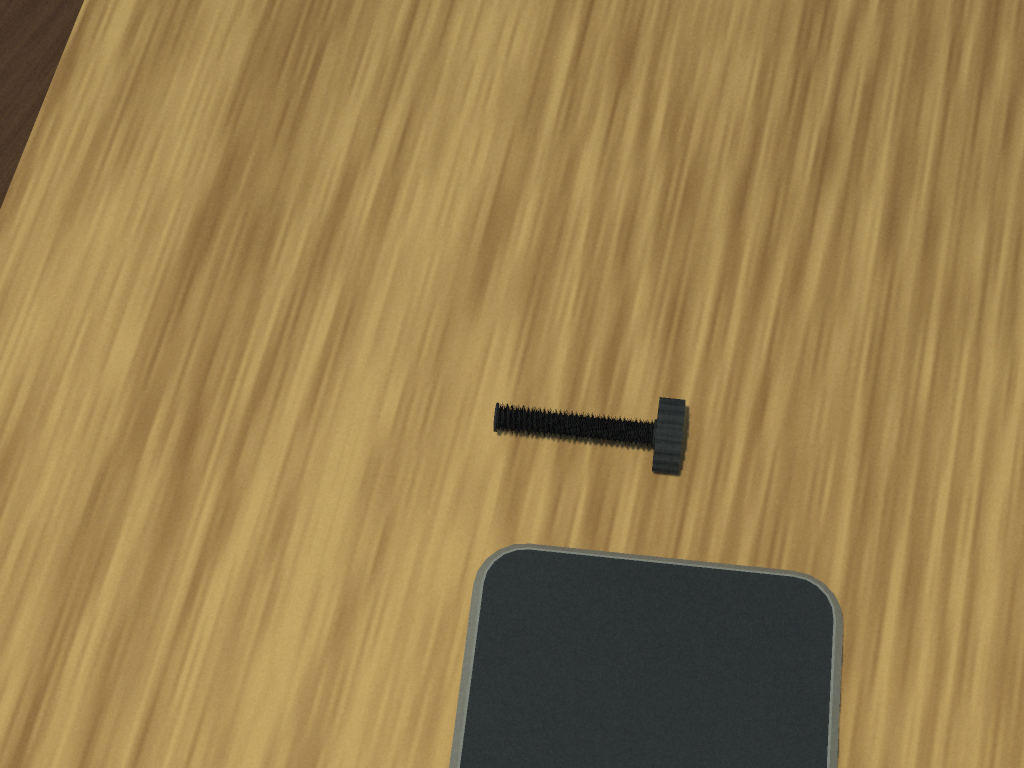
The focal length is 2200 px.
Q: How far from the surface at column 450, row 187 is the bolt at column 604, row 428?
A: 7.0 centimetres
Q: I'd like the distance from the camera to the surface at column 754, row 688.
A: 39.7 centimetres
Q: What's the depth to the bolt at column 604, row 428?
A: 42.2 centimetres
Q: Now find how far the surface at column 809, row 612 is from the surface at column 583, row 546.
A: 4.5 centimetres
Q: Estimate how far from the lens the surface at column 583, row 546 is.
A: 42.0 centimetres
